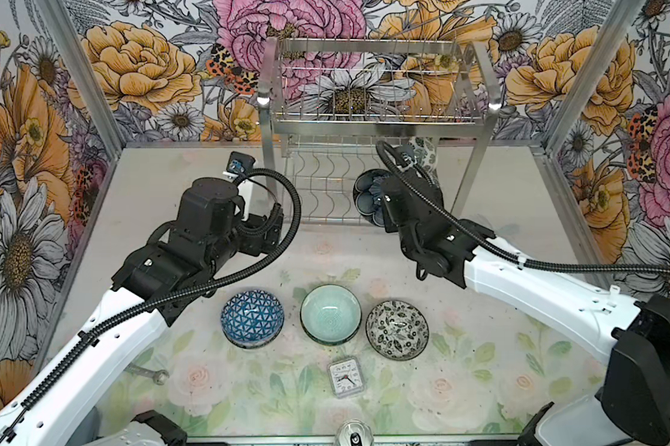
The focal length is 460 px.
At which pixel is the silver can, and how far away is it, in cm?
(354, 439), 65.5 cm
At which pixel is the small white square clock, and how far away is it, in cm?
(347, 378), 82.6 cm
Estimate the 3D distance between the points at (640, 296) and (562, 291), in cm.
62.6
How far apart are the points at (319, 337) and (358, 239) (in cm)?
27.6
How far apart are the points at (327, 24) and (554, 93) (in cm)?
61.6
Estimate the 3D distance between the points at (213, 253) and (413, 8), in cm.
71.4
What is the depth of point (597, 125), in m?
1.092
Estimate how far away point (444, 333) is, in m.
0.905
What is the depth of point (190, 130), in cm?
123.8
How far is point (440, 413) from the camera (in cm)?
81.2
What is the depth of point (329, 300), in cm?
89.6
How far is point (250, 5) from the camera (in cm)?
96.7
